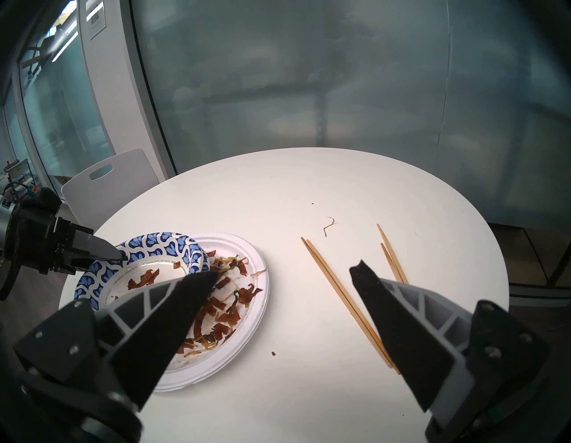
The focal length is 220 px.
- Next, the distance between the stacked white plates at [247, 337] and the blue-patterned plate at [149, 244]. Answer in metres.
- About 0.228 metres, straight-line.
- What distance separates the blue-patterned plate at [149, 244] from the camera in metres?
- That's 0.341 metres.
- Where along the depth axis is the stacked white plates at [247, 337], counting from the camera in metres?
- The camera is 0.233 metres from the stacked white plates at [247, 337].
